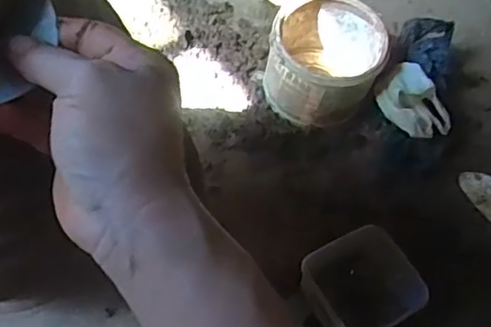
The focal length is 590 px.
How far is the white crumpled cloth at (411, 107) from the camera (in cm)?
91.6
